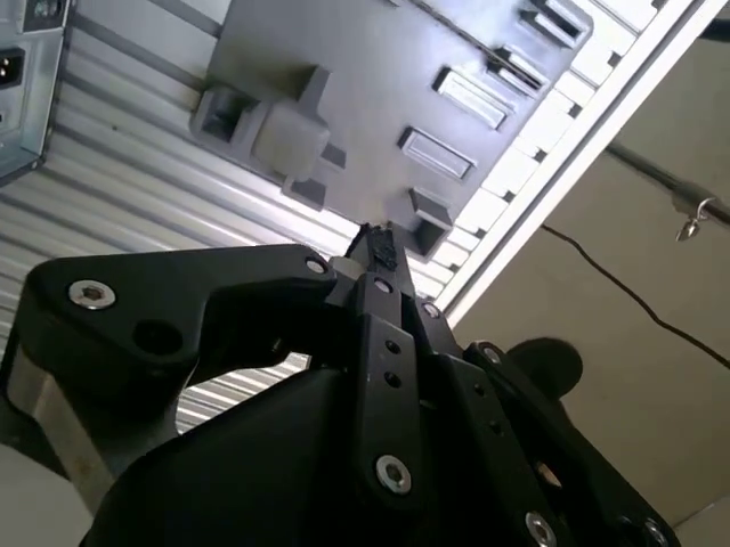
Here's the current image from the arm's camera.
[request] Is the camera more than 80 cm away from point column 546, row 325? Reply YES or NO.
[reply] YES
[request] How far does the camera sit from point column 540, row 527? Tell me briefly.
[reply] Somewhere near 6.5 cm.
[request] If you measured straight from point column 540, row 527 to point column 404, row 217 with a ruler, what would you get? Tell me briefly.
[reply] Straight line: 31.9 cm.
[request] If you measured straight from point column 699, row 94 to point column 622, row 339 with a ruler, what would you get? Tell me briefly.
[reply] Looks like 80.0 cm.
